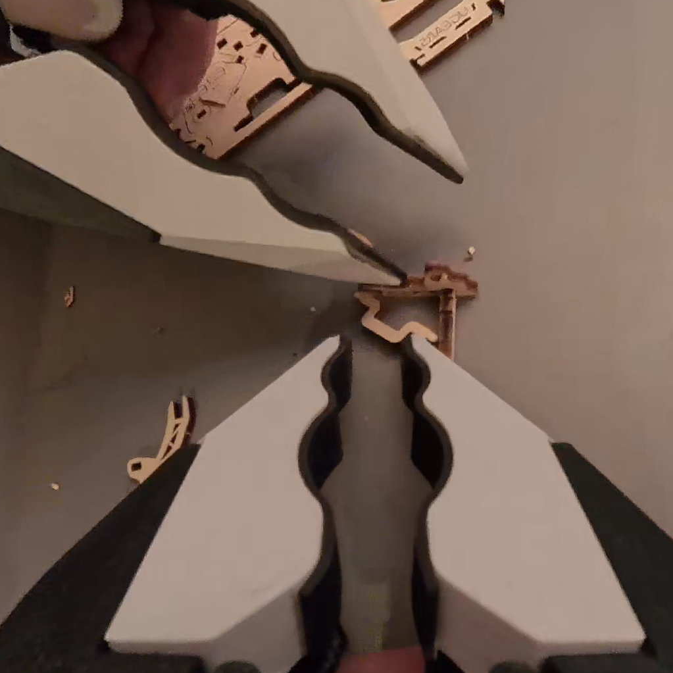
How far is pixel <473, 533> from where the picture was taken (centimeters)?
7

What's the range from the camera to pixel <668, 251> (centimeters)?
14

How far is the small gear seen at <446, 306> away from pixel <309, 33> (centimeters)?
7

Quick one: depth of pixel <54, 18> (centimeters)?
14

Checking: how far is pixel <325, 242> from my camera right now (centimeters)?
14

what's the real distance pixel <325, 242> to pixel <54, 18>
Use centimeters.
8

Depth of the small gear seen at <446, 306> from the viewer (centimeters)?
15

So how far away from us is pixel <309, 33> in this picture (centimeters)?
12

